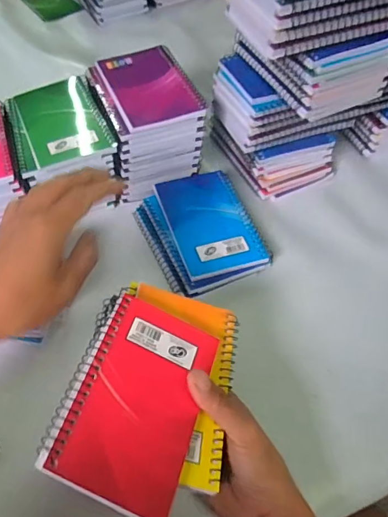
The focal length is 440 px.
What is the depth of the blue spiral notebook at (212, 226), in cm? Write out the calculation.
Endpoints: (191, 176), (230, 272)
Physical size ≈ 11.0 cm
Apparent size = √((230 − 191)² + (272 − 176)²) = 104 px
Distance = focal length × physical size ÷ apparent size = 440 × 11.0 ÷ 104 = 46.5 cm
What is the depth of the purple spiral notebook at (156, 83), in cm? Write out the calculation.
Endpoints: (93, 67), (204, 110)
Physical size ≈ 12.9 cm
Apparent size = √((204 − 93)² + (110 − 67)²) = 119 px
Distance = focal length × physical size ÷ apparent size = 440 × 12.9 ÷ 119 = 47.7 cm
